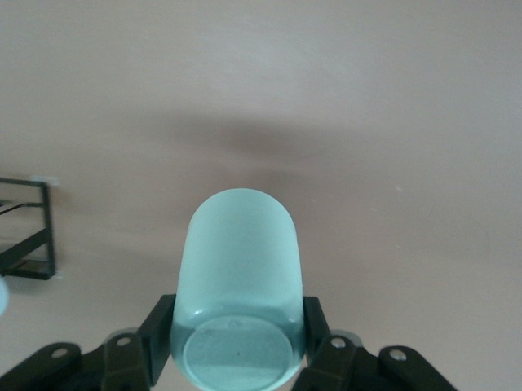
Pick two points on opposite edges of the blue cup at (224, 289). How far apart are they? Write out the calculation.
Physical size ≈ 5.6 cm
Edge pixels: (177, 289), (302, 289)
Apparent size = 302 − 177 = 125 px
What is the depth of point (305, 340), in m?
0.133
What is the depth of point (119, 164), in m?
0.377
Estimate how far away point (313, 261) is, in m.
0.417
